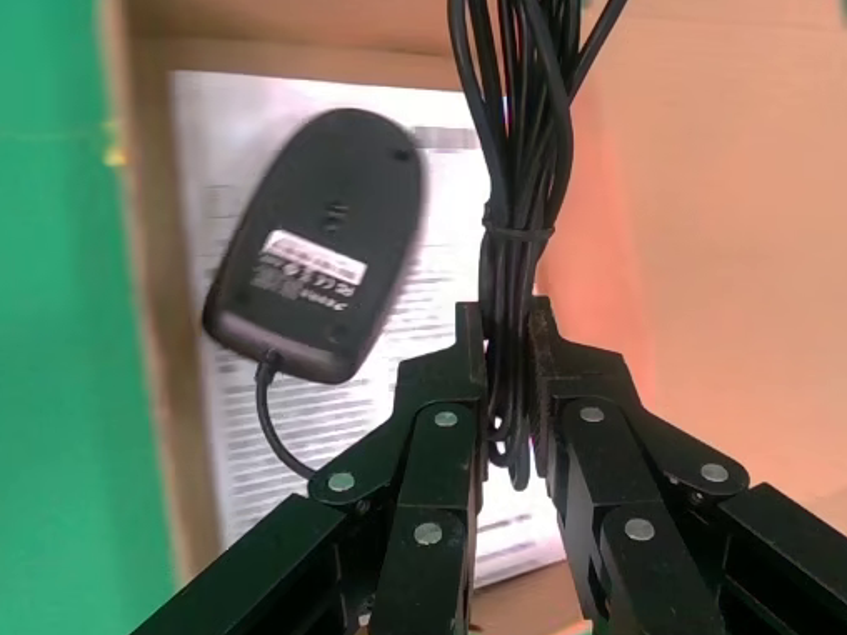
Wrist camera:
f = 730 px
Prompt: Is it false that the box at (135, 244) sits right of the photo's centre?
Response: Yes.

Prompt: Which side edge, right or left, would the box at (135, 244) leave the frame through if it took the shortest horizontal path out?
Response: Left.

